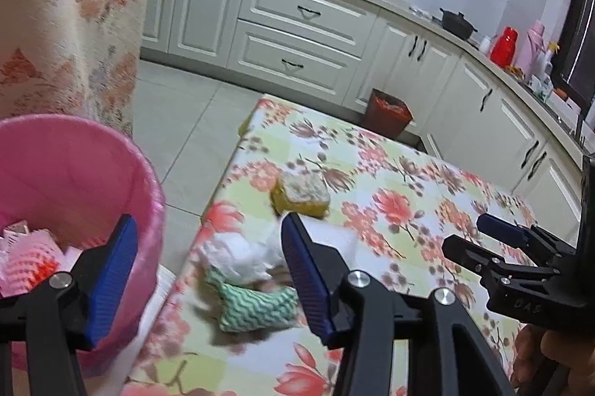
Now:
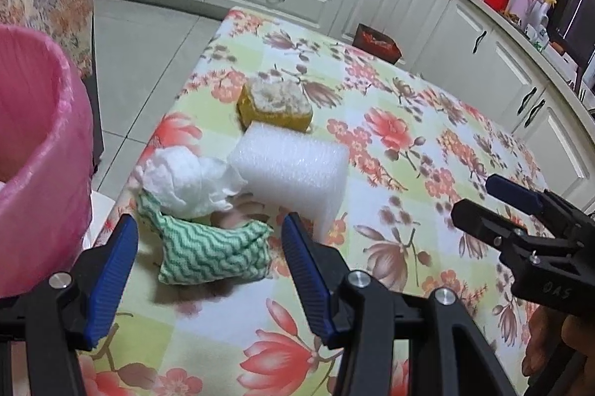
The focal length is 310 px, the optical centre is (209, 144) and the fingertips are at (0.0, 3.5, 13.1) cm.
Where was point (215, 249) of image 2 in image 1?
[262, 306]
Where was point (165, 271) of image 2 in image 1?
[226, 322]
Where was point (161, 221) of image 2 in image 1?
[224, 288]
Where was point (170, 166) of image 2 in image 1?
[230, 250]
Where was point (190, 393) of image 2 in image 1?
out of view
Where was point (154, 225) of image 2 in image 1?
[219, 290]
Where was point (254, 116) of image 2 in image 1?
[286, 205]
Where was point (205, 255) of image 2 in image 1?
[255, 311]
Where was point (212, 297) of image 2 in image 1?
[254, 341]
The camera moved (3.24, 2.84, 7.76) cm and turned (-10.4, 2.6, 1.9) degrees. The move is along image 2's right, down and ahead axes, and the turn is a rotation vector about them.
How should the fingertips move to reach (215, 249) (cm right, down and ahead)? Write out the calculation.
Same point in image 1: (262, 306)
Lens distortion: too large to triangulate
Depth ≈ 17.1 cm
Right of the camera ≈ 0.4 cm
Down from the camera ≈ 6.0 cm
Offset = (right, down, depth) − fingertips = (0.4, 6.0, 17.1) − (0.0, 3.5, 13.1) = (0.4, 2.5, 4.0) cm
Is that point where the fingertips would close? no
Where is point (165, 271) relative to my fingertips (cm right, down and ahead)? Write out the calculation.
Same point in image 1: (226, 322)
Lens distortion: too large to triangulate
Depth ≈ 16.8 cm
Right of the camera ≈ -2.5 cm
Down from the camera ≈ 7.3 cm
Offset = (right, down, depth) − fingertips = (-2.5, 7.3, 16.8) − (0.0, 3.5, 13.1) = (-2.5, 3.8, 3.7) cm
Is that point where the fingertips would close? no
